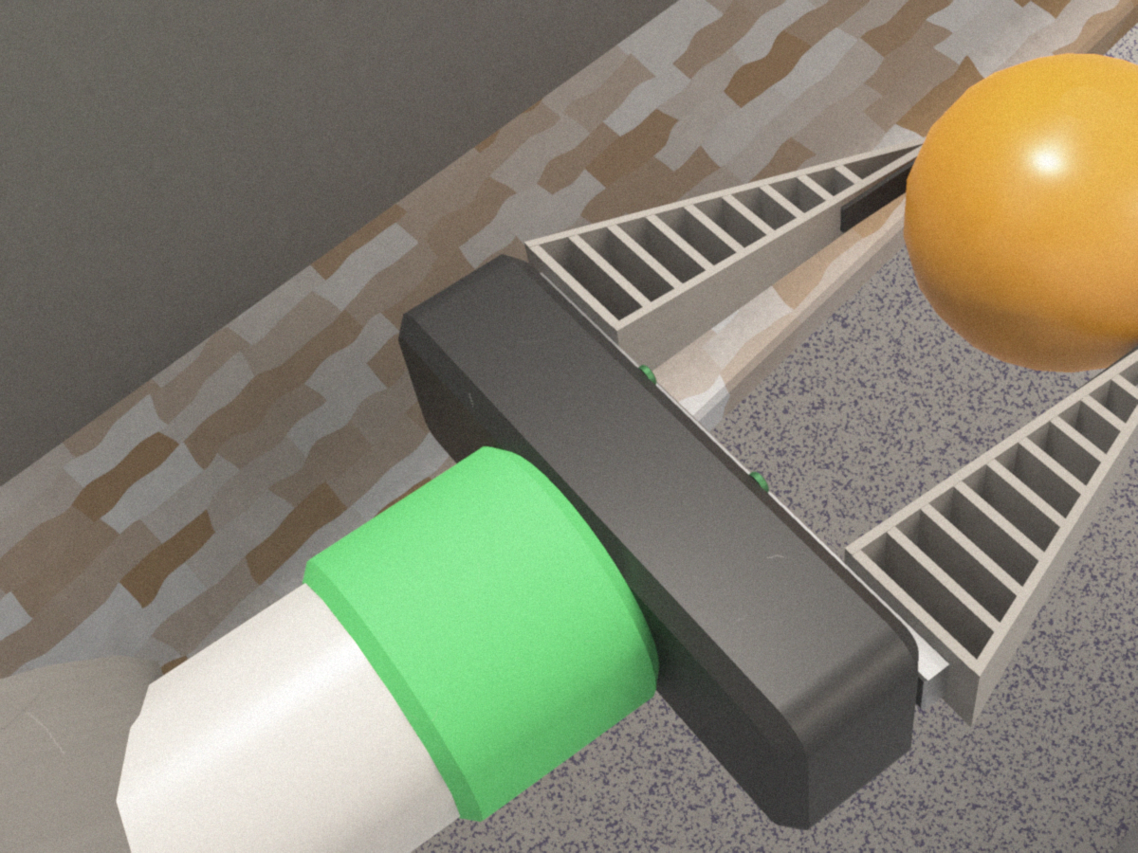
### The point at (47, 818) — depth?
25.2 cm

### Could you estimate how far the point at (990, 9) is from the camera?
47.9 cm

### What depth would a depth sensor at the camera report for the point at (583, 217)?
45.6 cm

### From where the camera is, is the point at (1128, 752) the more distant one compared to the point at (401, 446)? (Y/N)
Y

### If I'm looking through this camera, how far away is the point at (358, 550)?
28.3 cm

### Q: distance between the point at (583, 217) and the point at (437, 460)?
8.4 cm

### In this picture, how far from the camera is the point at (437, 460)?
43.3 cm

